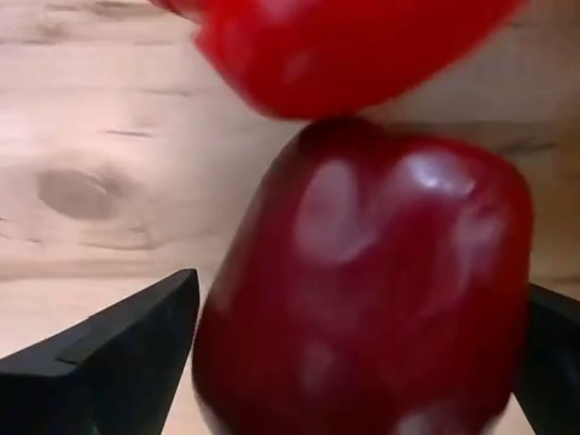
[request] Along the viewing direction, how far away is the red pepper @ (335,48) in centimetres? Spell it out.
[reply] six centimetres
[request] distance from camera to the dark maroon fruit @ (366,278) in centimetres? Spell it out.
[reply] seven centimetres
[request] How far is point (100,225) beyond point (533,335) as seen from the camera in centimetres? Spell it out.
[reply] six centimetres
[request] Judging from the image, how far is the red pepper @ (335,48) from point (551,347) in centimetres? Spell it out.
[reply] seven centimetres
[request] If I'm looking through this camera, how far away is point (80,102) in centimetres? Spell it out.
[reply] thirteen centimetres
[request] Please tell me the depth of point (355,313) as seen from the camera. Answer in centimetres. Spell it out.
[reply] seven centimetres
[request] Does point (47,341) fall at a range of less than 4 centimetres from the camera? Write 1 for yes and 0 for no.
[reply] 0
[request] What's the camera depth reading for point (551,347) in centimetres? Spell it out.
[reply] seven centimetres
